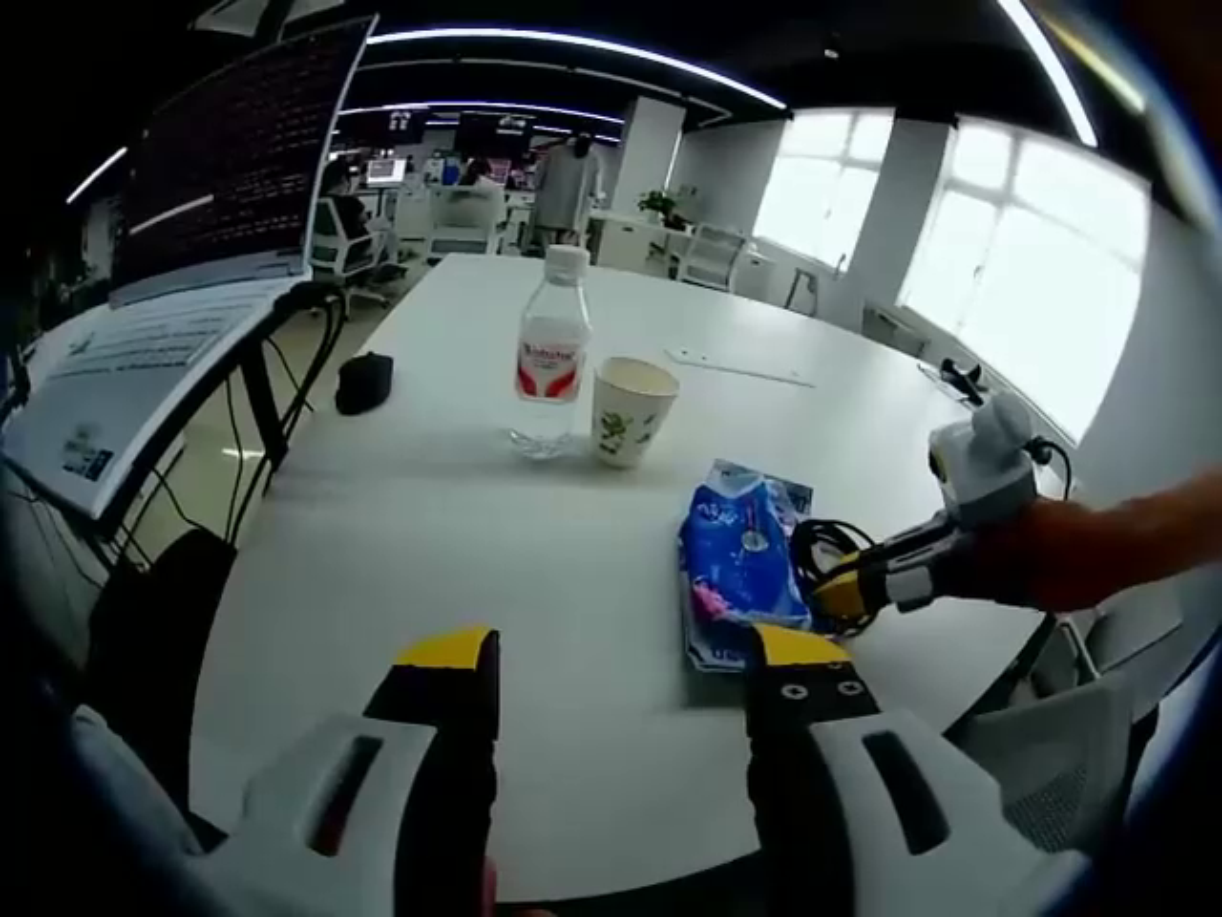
### Using a camera-centered coordinate system with x forward, y left, z up, where is the bottle, in millimetres?
[276, 49, 86]

### how far is the cup from the camera along each axis (x forward, y left, z up)? give three numbers in millimetres.
[324, -12, 30]

### Where is the blue tissue pack located with respect to the camera? Answer as x, y, z in millimetres, with axes x forward, y left, z up.
[263, -78, -80]

